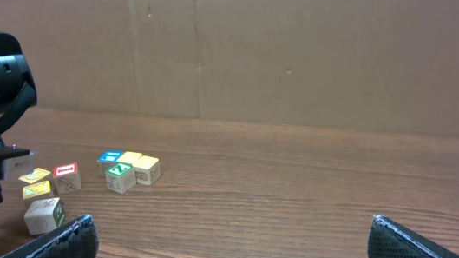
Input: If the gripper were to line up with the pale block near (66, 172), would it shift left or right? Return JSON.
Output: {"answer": "left"}
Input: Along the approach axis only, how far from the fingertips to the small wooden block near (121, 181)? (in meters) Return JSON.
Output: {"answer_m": 0.257}
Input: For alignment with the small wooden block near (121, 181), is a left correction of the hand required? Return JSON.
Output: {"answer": true}
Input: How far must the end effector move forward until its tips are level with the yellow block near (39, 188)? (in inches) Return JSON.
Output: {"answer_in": 8.9}
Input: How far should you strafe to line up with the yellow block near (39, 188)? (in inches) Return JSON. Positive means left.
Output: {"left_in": 9.9}
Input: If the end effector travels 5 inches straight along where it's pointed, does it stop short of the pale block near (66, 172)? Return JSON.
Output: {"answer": true}
